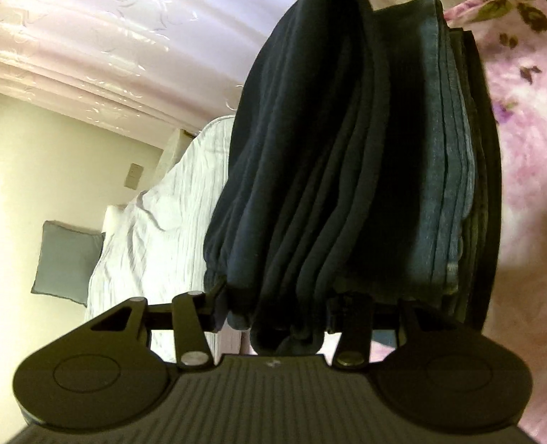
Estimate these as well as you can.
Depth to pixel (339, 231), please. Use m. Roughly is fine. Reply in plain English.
Pixel (339, 231) appears at a camera distance of 0.11 metres.
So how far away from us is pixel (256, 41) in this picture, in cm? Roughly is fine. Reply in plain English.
The camera sees pixel (256, 41) at a depth of 79 centimetres.
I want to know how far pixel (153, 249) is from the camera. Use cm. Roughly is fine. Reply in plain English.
The z-distance from the camera to pixel (153, 249) is 48 centimetres.
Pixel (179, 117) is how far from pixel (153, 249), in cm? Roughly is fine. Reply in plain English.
Between pixel (153, 249) and pixel (179, 117), the distance is 94 centimetres.
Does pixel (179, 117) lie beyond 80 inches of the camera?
No
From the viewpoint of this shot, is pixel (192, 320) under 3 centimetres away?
No
